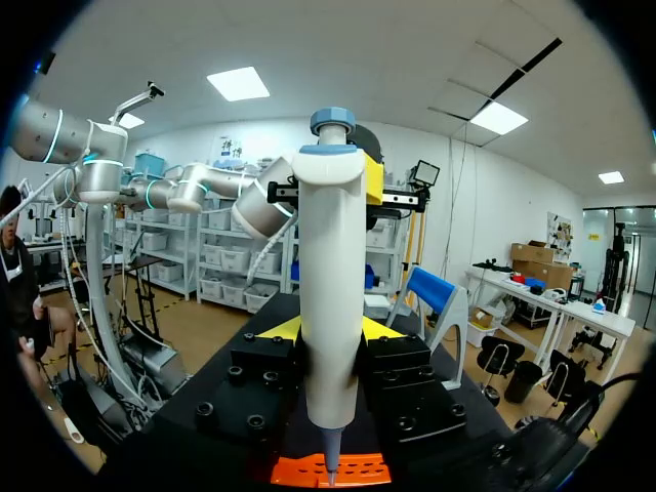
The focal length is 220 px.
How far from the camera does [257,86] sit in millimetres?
1853

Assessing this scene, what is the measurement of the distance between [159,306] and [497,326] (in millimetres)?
3978

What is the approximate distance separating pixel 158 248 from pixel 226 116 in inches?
87.59

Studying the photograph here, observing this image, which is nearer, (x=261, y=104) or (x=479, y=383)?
(x=479, y=383)

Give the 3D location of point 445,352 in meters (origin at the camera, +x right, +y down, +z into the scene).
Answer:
(0.372, 0.370, 0.572)

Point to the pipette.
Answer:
(330,256)

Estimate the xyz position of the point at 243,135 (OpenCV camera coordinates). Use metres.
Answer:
(-1.302, -1.522, 2.713)

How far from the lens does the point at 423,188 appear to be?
6.797 ft

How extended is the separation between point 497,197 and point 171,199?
3739 mm

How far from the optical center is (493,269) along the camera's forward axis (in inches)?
76.59

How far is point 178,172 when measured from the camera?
2.34 m

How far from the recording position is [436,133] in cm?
259.3

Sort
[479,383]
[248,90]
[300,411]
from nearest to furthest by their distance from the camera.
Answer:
[300,411]
[479,383]
[248,90]

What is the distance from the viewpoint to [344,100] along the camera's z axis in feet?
7.16

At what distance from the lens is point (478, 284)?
2586mm

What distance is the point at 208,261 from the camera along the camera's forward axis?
2305mm

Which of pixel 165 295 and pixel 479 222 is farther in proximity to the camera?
pixel 479 222

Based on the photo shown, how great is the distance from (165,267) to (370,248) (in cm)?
279.1
